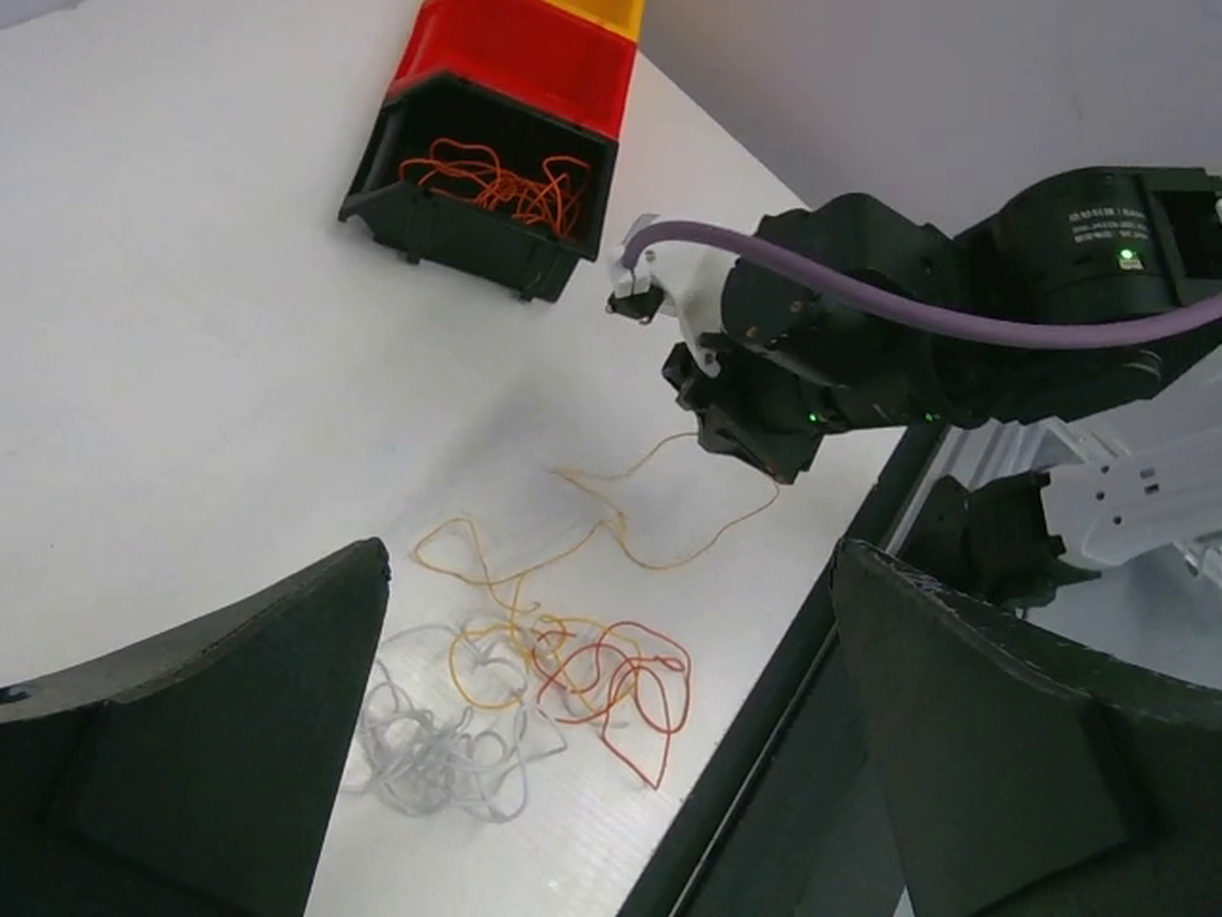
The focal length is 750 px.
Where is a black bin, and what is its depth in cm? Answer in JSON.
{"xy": [409, 218], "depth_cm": 51.4}
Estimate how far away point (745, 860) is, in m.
0.49
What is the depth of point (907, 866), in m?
0.11
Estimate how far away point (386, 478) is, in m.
0.49
